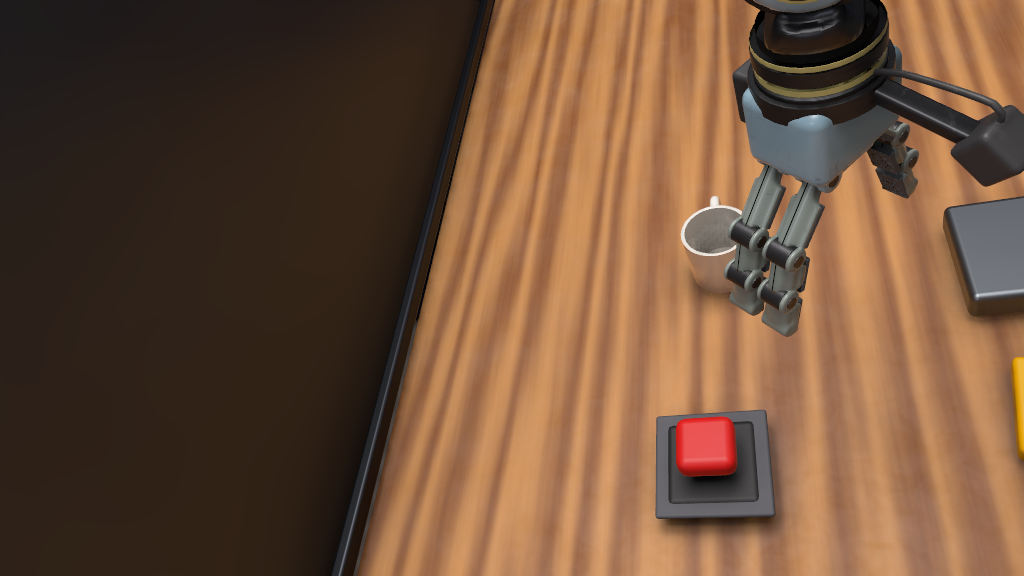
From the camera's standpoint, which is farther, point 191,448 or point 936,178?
point 936,178

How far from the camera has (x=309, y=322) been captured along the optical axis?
863 mm

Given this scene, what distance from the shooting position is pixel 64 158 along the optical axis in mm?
594

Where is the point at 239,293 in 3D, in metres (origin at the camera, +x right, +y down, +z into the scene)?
(-0.269, 0.005, 0.761)

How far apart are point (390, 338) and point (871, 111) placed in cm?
74.1

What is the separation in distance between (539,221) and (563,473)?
0.391 m

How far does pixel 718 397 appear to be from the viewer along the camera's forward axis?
821mm

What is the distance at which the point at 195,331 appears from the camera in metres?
0.699

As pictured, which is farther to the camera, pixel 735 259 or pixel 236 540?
pixel 236 540

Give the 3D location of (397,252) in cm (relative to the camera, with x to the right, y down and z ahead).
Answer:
(-16.0, -5.0, 107.5)

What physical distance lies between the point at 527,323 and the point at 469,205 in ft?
0.867

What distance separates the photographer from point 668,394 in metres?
0.844

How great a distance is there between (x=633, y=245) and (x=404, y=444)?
38.3 cm

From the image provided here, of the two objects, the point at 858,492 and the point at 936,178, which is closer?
the point at 858,492

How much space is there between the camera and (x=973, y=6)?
1.047m

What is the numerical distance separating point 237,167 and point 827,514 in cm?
66.2

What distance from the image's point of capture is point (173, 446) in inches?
25.95

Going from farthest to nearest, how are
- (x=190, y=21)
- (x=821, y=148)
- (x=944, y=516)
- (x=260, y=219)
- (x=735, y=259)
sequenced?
1. (x=260, y=219)
2. (x=190, y=21)
3. (x=944, y=516)
4. (x=735, y=259)
5. (x=821, y=148)

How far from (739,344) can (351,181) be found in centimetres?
51.5

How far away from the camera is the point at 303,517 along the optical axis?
0.811 meters

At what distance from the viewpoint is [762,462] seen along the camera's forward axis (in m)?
0.731

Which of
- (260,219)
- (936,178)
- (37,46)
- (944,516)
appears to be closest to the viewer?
(37,46)

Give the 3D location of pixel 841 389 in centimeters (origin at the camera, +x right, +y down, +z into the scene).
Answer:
(33.3, 10.3, 77.8)
